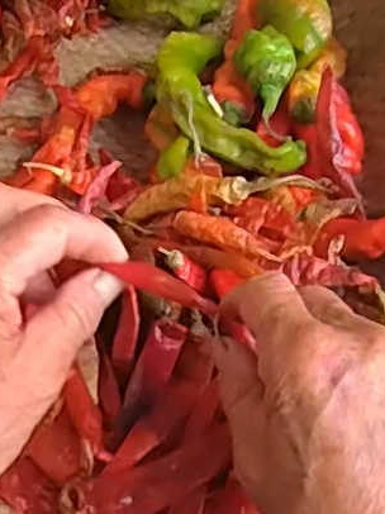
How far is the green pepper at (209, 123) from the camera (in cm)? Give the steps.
Opposite edges: (169, 34), (281, 175)
Actual size ≈ 10.5 cm
Apparent size = √((281 − 169)² + (175 − 34)²) = 180 px
Focal length ≈ 730 px
Distance from the camera = focal length × actual size ÷ apparent size = 730 × 10.5 ÷ 180 = 42.6 cm
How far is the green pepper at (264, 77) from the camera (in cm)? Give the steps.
Opposite edges: (234, 52), (275, 133)
Actual size ≈ 5.2 cm
Apparent size = √((275 − 234)² + (133 − 52)²) = 91 px
Distance from the camera = focal length × actual size ÷ apparent size = 730 × 5.2 ÷ 91 = 41.7 cm
